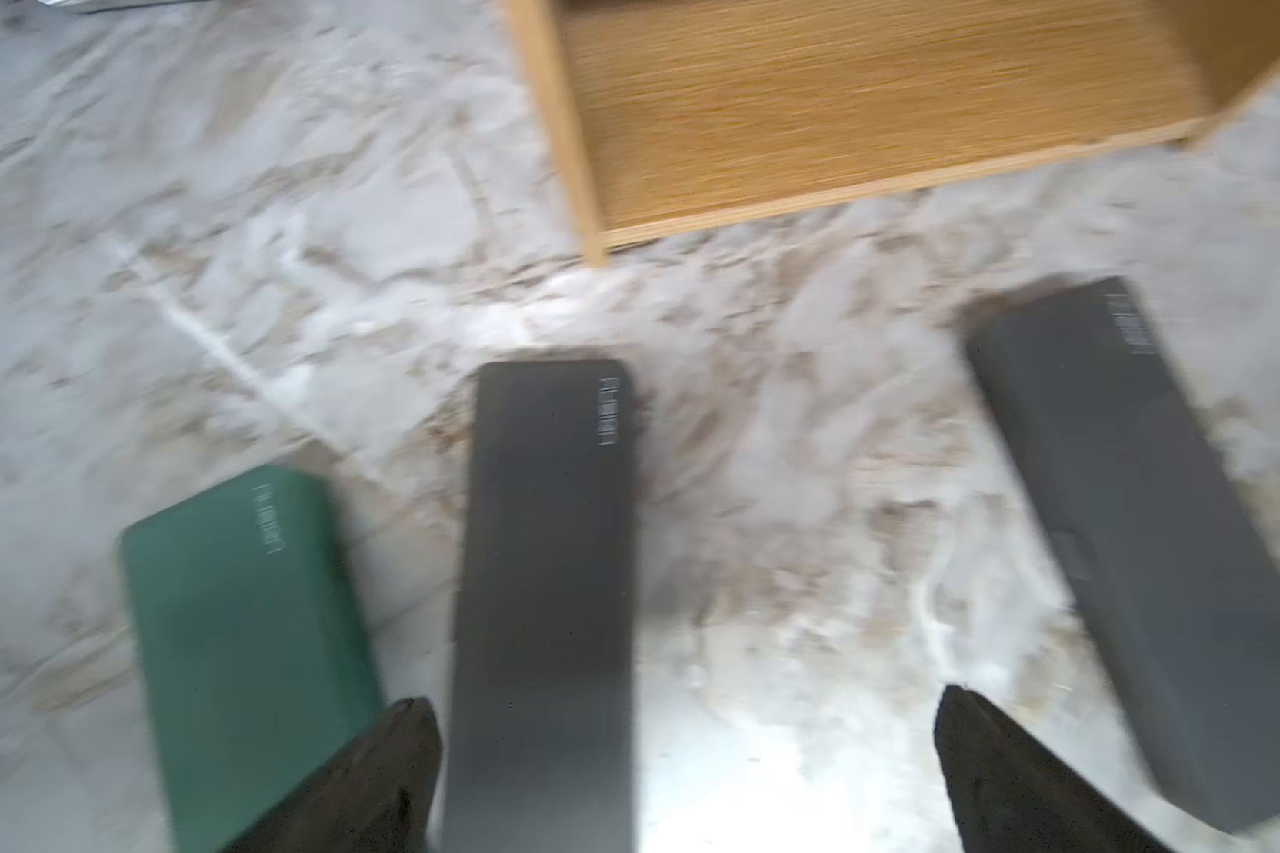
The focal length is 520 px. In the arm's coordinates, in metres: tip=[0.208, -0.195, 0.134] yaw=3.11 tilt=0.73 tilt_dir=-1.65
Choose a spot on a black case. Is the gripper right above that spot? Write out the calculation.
Black case: pixel (545, 587)
Spot straight below the gripper: (678, 638)
Offset right in the image ~ -0.051 m
Offset up in the image ~ 0.020 m
Image right, in the arm's axes = (cos(yaw), sin(yaw)) = (cos(3.11), sin(3.11)) = (-1.000, 0.032)
Image up, in the arm's axes = (-sin(yaw), cos(yaw)) = (-0.032, -1.000)
Move = offset right * image right + offset up * image up = -0.051 * (-1.000, 0.032) + 0.020 * (-0.032, -1.000) = (0.050, -0.022) m
New position = tip + move = (0.208, -0.195) + (0.050, -0.022) = (0.258, -0.217) m
Distance to move = sqrt(0.050**2 + (-0.022)**2) = 0.055 m
Lined up (within 0.02 m)? 0.055 >= 0.02, so no
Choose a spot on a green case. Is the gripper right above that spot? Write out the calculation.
Green case: pixel (245, 651)
Spot straight below the gripper: (678, 638)
Offset right in the image ~ -0.161 m
Offset up in the image ~ 0.000 m
Image right, in the arm's axes = (cos(yaw), sin(yaw)) = (cos(3.11), sin(3.11)) = (-1.000, 0.032)
Image up, in the arm's axes = (-sin(yaw), cos(yaw)) = (-0.032, -1.000)
Move = offset right * image right + offset up * image up = -0.161 * (-1.000, 0.032) + 0.000 * (-0.032, -1.000) = (0.161, -0.005) m
New position = tip + move = (0.208, -0.195) + (0.161, -0.005) = (0.369, -0.200) m
Distance to move = sqrt(0.161**2 + (-0.005)**2) = 0.161 m
Lined up (within 0.02 m)? 0.161 >= 0.02, so no
